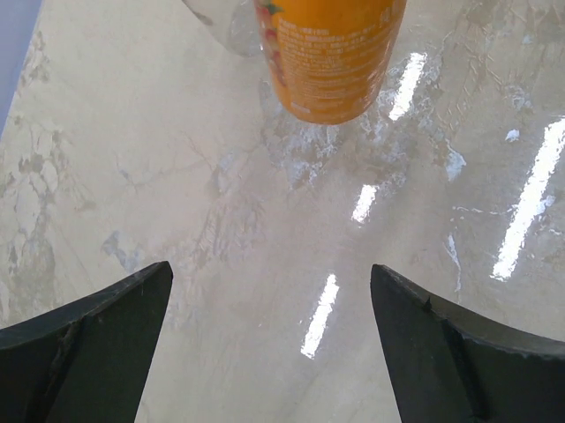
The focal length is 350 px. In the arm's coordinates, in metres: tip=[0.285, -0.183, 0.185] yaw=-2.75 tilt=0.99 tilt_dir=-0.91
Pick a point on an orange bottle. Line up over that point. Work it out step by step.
Orange bottle: pixel (327, 48)
Where the gripper would land: (348, 258)
Error right in the image: about 0.030 m, ignoring height (the point only appears left of the landing spot because of the viewpoint)
Error up in the image: about 0.087 m
Image right, in the arm's axes = (cos(yaw), sin(yaw)) = (cos(-2.75), sin(-2.75)) = (-0.924, -0.382)
Image up, in the arm's axes = (-sin(yaw), cos(yaw)) = (0.382, -0.924)
Move = error right * image right + error up * image up = 0.030 * (-0.924, -0.382) + 0.087 * (0.382, -0.924) = (0.006, -0.092) m
Target = tip + move = (0.285, -0.183) + (0.006, -0.092) = (0.291, -0.275) m
Distance to move = sqrt(0.006^2 + (-0.092)^2) = 0.092 m
Lined up before the move (within 0.02 m)? 0.092 >= 0.02, so no
